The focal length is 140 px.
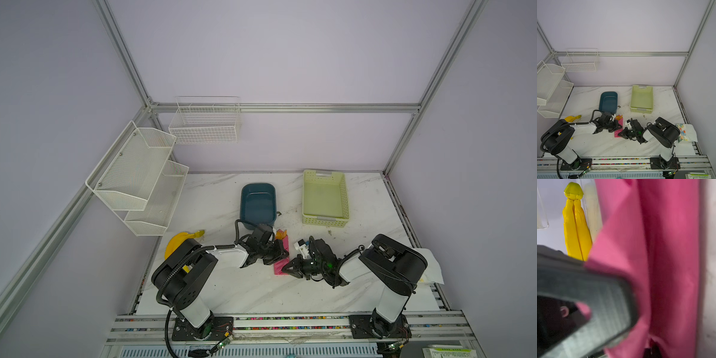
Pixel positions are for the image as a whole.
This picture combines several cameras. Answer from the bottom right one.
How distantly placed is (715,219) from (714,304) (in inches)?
1.13

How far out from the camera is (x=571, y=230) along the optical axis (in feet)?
1.44

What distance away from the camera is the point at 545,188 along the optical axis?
53.7cm

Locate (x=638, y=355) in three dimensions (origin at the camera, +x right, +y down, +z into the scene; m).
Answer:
(0.005, 0.031, 0.051)

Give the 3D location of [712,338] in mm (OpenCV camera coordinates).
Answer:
(35, 27, 51)

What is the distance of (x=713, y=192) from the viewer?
0.04 metres

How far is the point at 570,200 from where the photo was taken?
0.40 meters

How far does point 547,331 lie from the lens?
79mm

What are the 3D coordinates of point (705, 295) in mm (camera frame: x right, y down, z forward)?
(32, 10, 51)

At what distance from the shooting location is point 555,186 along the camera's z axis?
54.3cm

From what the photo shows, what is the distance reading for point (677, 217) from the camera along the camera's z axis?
47mm

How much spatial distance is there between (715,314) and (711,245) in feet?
0.08

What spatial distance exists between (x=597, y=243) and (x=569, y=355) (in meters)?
0.04

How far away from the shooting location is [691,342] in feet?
0.20

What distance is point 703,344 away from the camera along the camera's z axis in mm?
57
